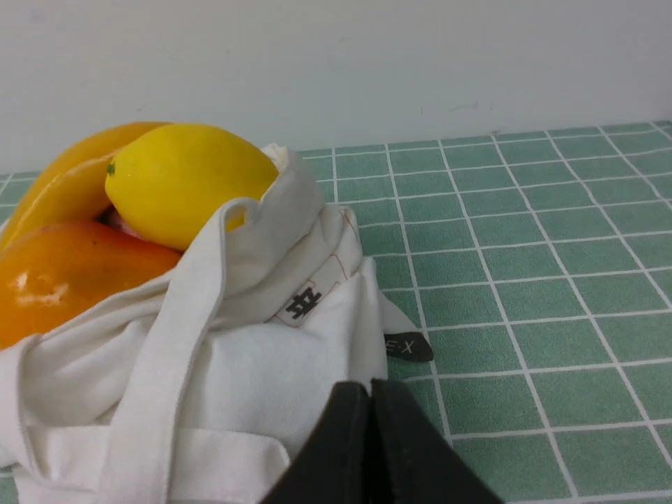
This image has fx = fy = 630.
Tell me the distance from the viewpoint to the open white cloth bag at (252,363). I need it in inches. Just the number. 8.3
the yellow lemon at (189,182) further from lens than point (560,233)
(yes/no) No.
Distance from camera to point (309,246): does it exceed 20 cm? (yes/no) Yes.
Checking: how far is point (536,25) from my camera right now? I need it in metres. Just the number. 0.505
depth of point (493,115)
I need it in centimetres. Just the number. 55.2
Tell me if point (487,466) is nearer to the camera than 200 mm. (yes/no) No.
